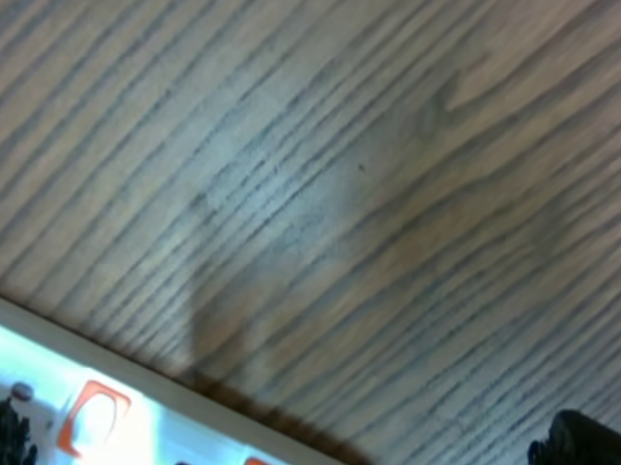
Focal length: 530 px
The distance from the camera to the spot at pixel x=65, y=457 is 6 inches.
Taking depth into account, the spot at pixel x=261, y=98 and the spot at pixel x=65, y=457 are 5 inches apart.
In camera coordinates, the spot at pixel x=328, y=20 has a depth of 7 inches.
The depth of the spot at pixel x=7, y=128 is 7 inches.
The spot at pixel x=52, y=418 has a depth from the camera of 6 inches.
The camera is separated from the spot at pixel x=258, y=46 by 7 inches.
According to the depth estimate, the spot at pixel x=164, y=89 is 7 inches from the camera.
